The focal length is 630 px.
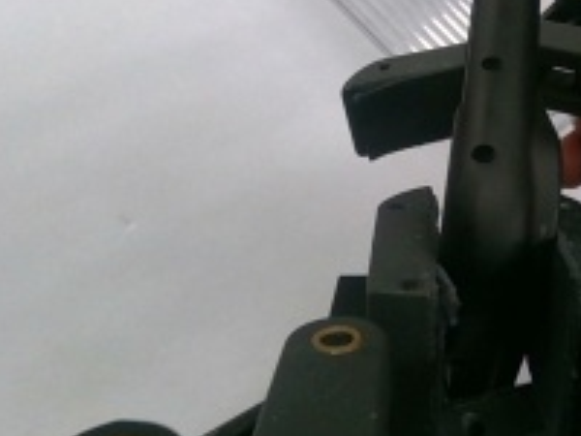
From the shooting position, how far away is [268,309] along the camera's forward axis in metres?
0.26

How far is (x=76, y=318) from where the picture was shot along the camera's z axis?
0.24 metres

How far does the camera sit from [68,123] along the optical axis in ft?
0.90

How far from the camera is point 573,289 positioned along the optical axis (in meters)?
0.07

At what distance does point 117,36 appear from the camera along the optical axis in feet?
0.98

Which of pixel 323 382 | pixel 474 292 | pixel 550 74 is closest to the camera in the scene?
pixel 323 382

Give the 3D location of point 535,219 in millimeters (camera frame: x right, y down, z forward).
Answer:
(34, 0, 84)

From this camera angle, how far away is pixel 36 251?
0.25 m

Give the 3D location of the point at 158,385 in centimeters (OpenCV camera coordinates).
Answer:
(-4.5, 5.9, 23.3)

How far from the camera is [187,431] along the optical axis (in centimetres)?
22.8

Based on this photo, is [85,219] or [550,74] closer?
[550,74]

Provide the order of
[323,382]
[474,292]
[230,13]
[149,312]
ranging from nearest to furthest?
[323,382] < [474,292] < [149,312] < [230,13]

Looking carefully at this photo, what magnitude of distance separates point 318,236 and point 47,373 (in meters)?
0.11

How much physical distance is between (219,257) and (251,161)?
1.92 inches

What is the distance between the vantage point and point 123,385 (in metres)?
0.23

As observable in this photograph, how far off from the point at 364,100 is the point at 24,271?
14.7 centimetres

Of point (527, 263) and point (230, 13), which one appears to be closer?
point (527, 263)

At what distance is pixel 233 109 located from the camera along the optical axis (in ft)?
0.98

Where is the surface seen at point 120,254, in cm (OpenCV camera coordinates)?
(-6.2, 1.4, 25.3)

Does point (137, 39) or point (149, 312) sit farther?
point (137, 39)

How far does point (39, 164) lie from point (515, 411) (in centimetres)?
22.2

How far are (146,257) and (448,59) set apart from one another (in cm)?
14.7

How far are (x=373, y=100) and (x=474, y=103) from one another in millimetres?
63
